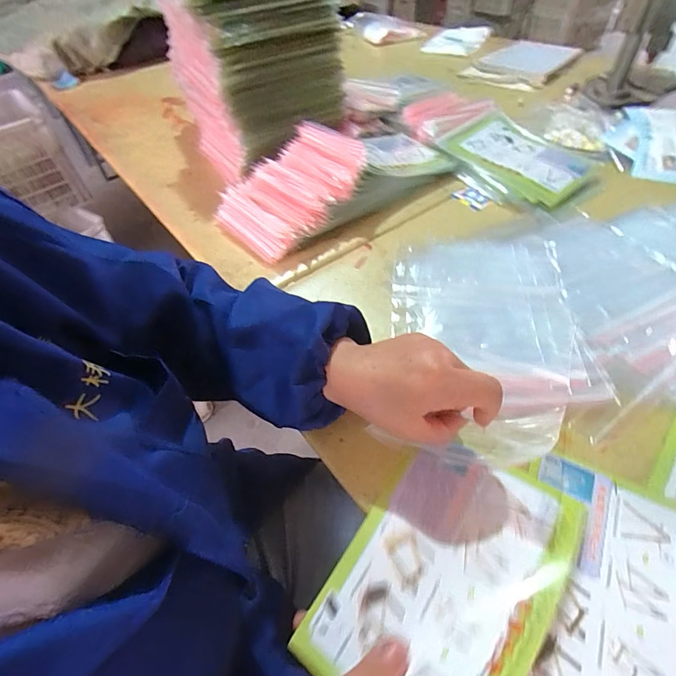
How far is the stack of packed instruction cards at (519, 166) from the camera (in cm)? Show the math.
Edges: (453, 133), (579, 191)
Actual size ~ 23.6 cm
Size in pixels = sqrt((579 - 453)**2 + (191 - 133)**2) = 139 px
Focal length ~ 380 px
Depth = focal length * actual size / size in pixels = 380 * 23.6 / 139 = 64.5 cm
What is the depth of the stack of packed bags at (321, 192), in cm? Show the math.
Edges: (222, 230), (405, 135)
Actual size ~ 33.0 cm
Size in pixels = sqrt((405 - 222)**2 + (230 - 135)**2) = 206 px
Depth = focal length * actual size / size in pixels = 380 * 33.0 / 206 = 60.9 cm
